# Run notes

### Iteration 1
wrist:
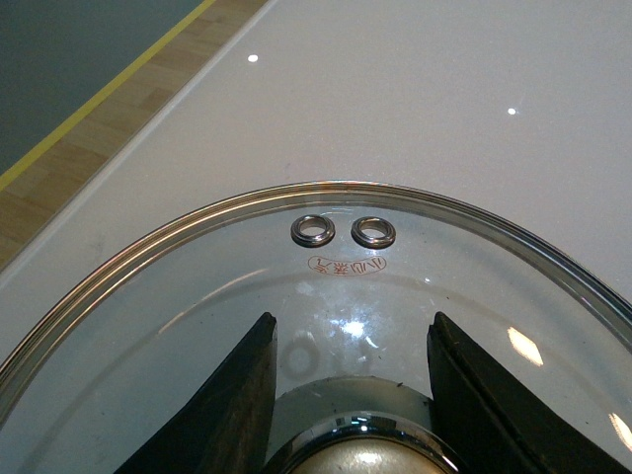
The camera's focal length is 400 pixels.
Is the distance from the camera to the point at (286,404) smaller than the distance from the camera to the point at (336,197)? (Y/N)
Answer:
Y

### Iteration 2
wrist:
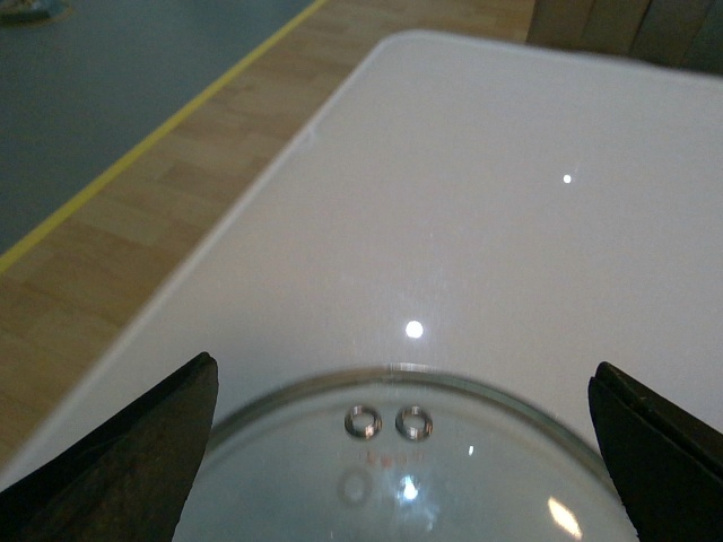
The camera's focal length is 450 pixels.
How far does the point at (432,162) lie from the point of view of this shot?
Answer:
35.2 cm
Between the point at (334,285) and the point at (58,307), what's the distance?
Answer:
116.4 cm
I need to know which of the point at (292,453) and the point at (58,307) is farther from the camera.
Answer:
The point at (58,307)
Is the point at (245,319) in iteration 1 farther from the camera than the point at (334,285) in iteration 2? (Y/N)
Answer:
N
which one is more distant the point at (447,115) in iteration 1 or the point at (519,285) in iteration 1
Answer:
The point at (447,115) in iteration 1

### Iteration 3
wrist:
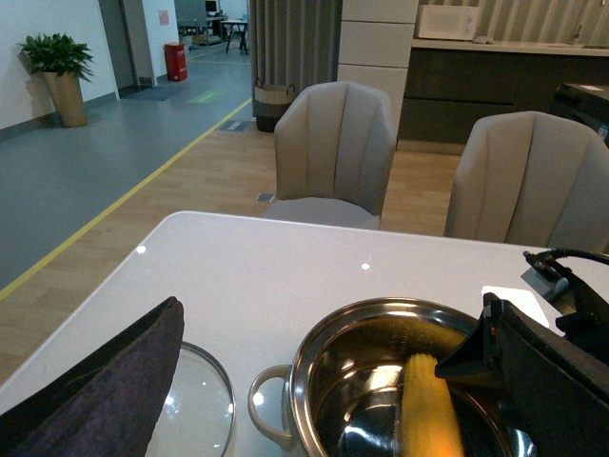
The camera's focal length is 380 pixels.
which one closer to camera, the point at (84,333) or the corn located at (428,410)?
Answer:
The corn located at (428,410)

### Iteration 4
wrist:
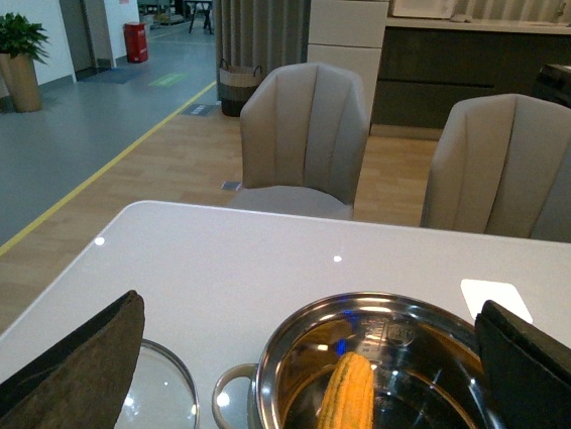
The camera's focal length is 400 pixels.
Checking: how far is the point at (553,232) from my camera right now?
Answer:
118.0 cm
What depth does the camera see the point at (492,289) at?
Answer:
67.2 cm
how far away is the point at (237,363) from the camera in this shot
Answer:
51.4 cm
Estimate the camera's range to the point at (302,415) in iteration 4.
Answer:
39.4 cm
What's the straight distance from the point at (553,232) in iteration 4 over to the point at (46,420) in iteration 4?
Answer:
138.1 cm
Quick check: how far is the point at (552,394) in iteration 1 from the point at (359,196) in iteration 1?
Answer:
10.7 cm
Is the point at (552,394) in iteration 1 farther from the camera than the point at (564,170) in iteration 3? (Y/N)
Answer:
N
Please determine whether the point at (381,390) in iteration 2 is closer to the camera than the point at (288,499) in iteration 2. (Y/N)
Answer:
N
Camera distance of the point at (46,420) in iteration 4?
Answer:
6.2 cm
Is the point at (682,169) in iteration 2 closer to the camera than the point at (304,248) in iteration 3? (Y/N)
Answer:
Y
